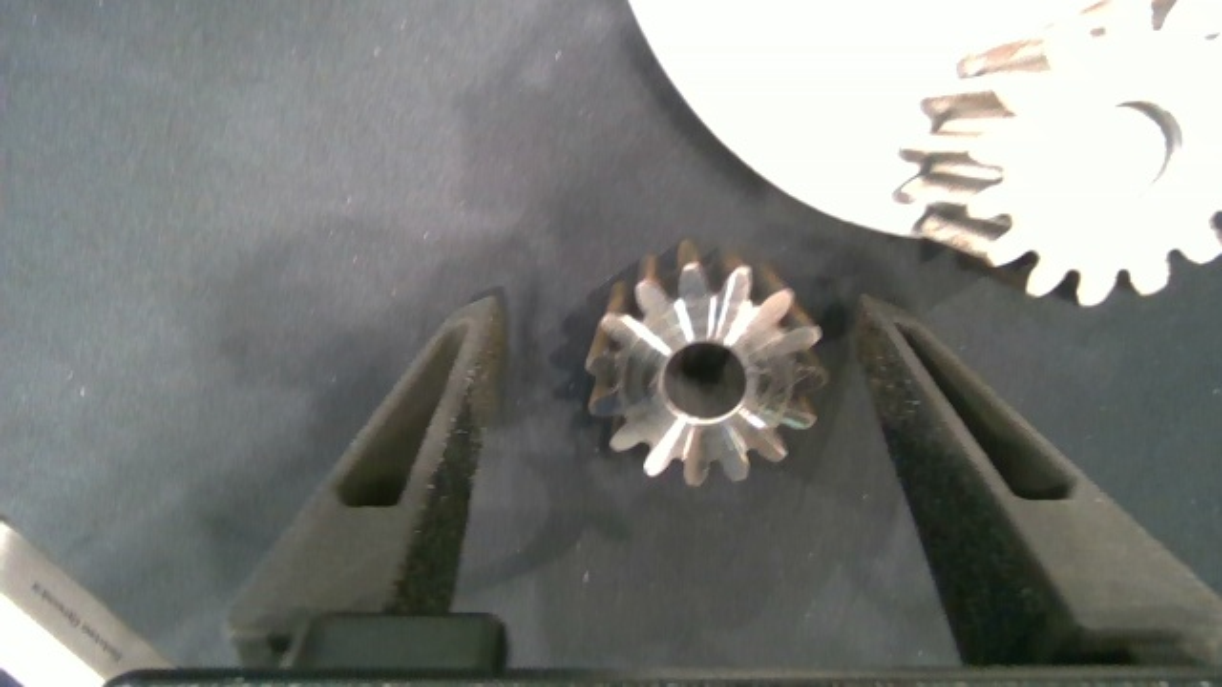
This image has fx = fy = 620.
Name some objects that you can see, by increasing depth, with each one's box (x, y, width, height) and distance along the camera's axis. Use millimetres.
large metal gear: [897, 0, 325, 305], 86 mm
white round plate: [632, 0, 435, 235], 109 mm
small metal gear: [586, 242, 237, 245], 119 mm

